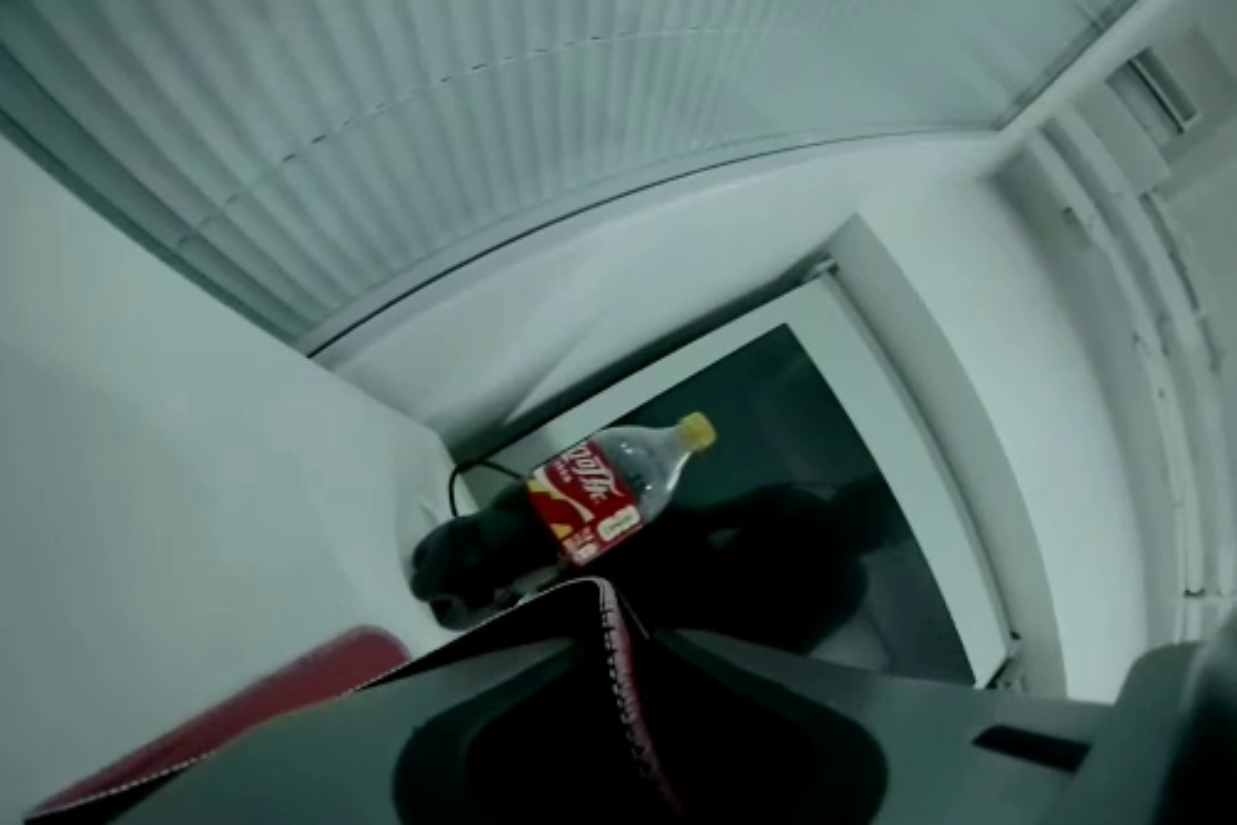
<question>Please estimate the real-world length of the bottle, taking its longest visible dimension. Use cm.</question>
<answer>24.1</answer>
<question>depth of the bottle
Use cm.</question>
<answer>24.0</answer>
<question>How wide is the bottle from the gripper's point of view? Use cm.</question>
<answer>7.3</answer>
